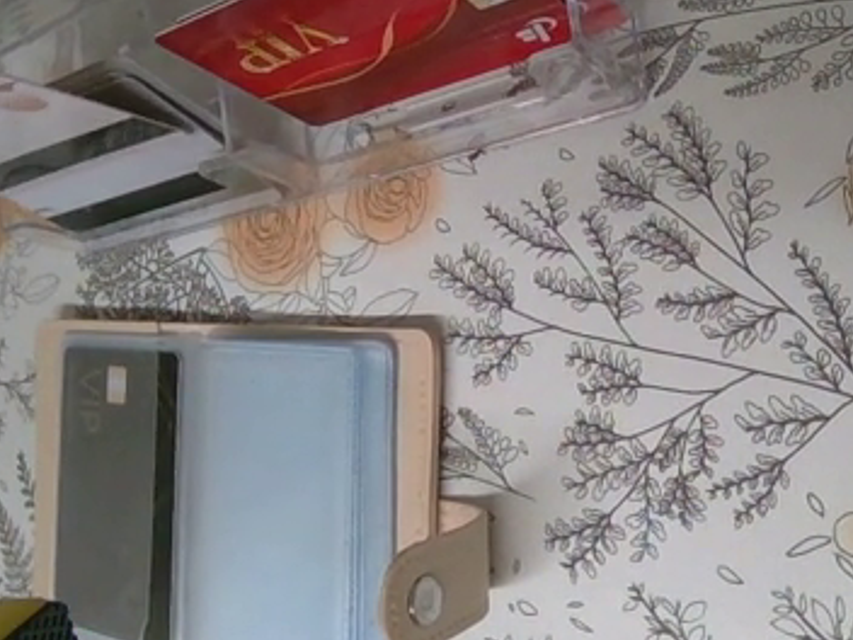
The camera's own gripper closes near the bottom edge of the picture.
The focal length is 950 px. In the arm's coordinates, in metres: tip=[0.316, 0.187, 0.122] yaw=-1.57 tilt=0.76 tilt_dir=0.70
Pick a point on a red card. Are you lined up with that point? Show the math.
Red card: at (430, 8)
Where the gripper would land, going straight down: (827, 508)
Gap right in the image ≈ -0.070 m
Gap up in the image ≈ 0.105 m
Image right, in the arm's axes = (cos(yaw), sin(yaw)) = (cos(-1.57), sin(-1.57)) = (0.001, -1.000)
Image up, in the arm's axes = (-sin(yaw), cos(yaw)) = (1.000, 0.001)
Move = gap right × image right + gap up × image up = -0.070 × (0.001, -1.000) + 0.105 × (1.000, 0.001) = (0.105, 0.070) m
Goal = tip + move = (0.316, 0.187) + (0.105, 0.070) = (0.421, 0.257) m
Distance to move = √(0.105² + 0.070²) = 0.126 m
Lined up (within 0.02 m)? 0.126 ≥ 0.02, so no
